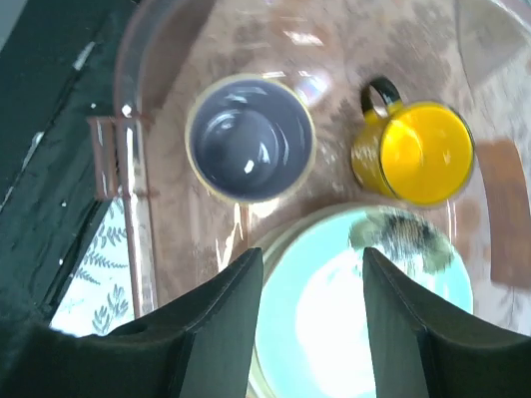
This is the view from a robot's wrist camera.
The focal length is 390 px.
- If the gripper moves 1 inch in the direction it points, is it still short of the mint-green plate at (311,336), or not? Return a boolean.
- true
